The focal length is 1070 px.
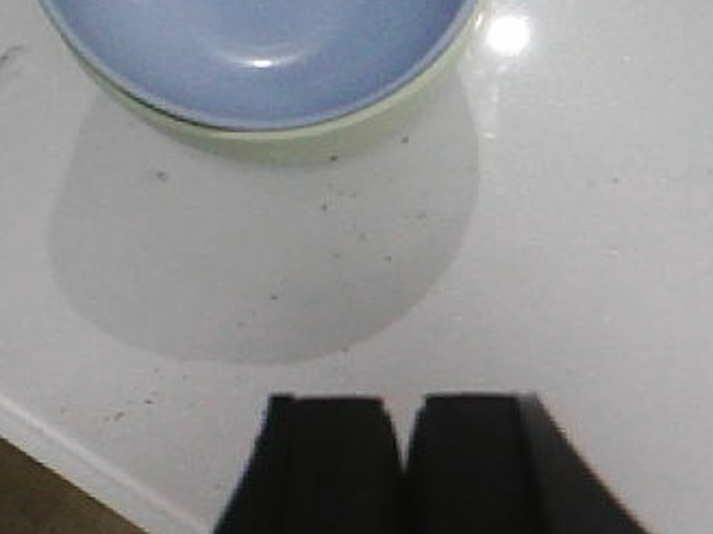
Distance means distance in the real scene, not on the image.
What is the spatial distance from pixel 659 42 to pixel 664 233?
2.79 inches

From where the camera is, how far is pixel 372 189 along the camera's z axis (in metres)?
0.349

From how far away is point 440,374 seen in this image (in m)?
0.326

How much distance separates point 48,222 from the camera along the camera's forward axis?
352mm

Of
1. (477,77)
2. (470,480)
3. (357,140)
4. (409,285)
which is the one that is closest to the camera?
(470,480)

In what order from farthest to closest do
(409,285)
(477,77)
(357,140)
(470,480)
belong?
1. (477,77)
2. (409,285)
3. (357,140)
4. (470,480)

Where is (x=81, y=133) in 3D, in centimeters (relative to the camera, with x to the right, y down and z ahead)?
(-9.3, -4.5, 36.3)

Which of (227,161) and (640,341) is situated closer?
(640,341)

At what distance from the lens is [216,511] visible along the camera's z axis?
316 mm

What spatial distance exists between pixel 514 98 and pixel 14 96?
17.1cm

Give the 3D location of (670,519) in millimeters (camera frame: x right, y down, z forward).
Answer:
(89, 71, 308)

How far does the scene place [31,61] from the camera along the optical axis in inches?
14.72

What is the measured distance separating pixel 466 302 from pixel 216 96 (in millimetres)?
103

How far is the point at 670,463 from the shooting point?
1.029ft

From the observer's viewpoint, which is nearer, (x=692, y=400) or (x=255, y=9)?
(x=692, y=400)

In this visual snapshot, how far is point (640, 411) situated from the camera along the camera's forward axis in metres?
0.319

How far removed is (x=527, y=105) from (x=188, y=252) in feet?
0.402

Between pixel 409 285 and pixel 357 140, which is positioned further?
pixel 409 285

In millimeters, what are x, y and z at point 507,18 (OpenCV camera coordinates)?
(53, -87, 369)

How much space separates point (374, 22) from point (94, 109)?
3.97 inches

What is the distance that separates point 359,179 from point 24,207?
0.361ft

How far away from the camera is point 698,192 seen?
13.43 inches

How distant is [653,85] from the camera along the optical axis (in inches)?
14.00
